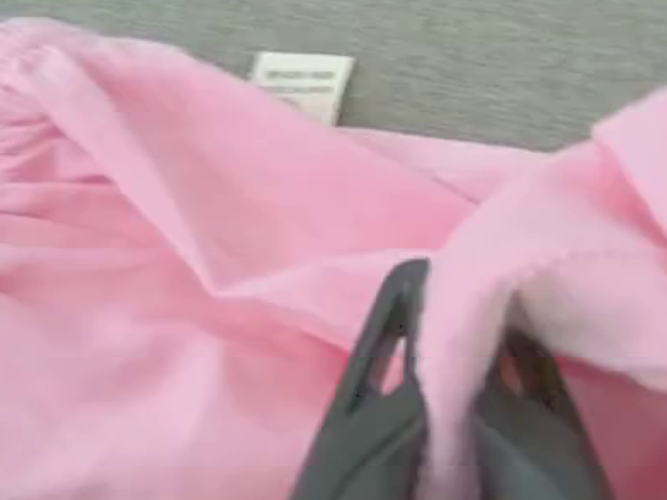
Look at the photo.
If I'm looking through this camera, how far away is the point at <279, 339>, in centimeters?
17.1 centimeters.
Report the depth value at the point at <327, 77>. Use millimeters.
210 millimeters.
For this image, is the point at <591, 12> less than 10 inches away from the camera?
Yes.
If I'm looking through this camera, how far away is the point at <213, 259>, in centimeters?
17.4 centimeters.
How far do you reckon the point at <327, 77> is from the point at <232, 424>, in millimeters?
91 millimeters.
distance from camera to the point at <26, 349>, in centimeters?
18.5 centimeters.
